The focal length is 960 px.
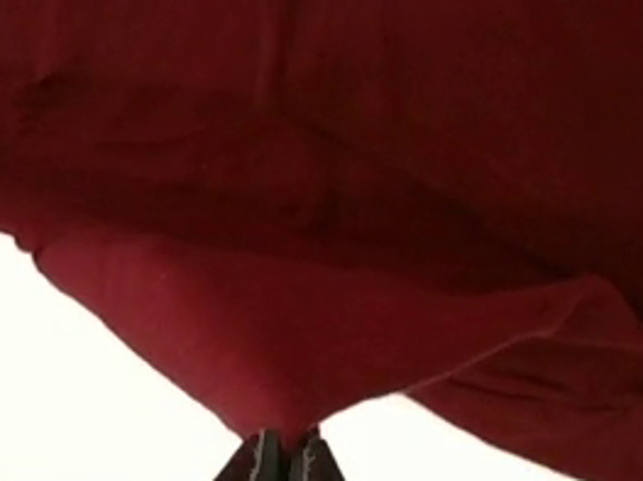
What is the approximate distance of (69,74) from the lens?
475 millimetres

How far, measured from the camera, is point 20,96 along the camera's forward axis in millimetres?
508

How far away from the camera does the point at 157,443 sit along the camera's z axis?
523mm

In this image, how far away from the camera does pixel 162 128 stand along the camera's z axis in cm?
43.6

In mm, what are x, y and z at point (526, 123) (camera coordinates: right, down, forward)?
(65, -37, 309)

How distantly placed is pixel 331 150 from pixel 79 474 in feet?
1.090

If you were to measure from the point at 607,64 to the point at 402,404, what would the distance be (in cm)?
16.1

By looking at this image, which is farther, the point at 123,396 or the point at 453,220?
the point at 123,396

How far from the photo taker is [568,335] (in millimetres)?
290

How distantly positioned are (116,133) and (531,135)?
0.225 m

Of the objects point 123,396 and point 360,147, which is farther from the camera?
point 123,396

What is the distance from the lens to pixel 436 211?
0.346 m

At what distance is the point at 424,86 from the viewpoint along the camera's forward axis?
333mm

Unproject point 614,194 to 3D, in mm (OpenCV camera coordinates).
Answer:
(89, -14, 294)

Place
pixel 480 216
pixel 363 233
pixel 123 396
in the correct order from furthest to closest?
pixel 123 396 > pixel 363 233 > pixel 480 216

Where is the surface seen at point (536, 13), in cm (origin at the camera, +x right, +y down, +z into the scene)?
(6.5, -6.8, 29.9)

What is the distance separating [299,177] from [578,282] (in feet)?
0.455

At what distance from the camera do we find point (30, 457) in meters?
0.642

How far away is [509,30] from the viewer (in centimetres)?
30.6

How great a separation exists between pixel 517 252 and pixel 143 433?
0.285 meters

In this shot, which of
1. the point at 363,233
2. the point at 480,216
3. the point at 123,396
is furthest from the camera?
the point at 123,396

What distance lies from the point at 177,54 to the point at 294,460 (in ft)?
1.033

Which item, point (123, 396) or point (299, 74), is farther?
point (123, 396)
